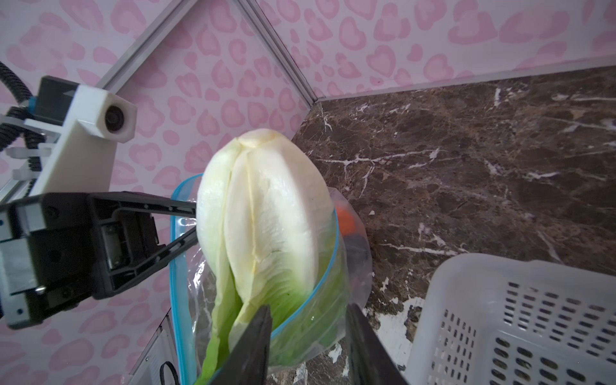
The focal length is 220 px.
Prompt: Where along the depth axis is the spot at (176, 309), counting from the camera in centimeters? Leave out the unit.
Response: 15.8

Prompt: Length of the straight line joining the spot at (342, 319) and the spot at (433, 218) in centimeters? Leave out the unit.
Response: 22.5

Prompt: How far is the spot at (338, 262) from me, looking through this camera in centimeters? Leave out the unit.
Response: 15.6

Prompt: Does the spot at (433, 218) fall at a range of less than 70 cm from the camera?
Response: yes

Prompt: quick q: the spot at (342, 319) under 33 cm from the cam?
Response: yes

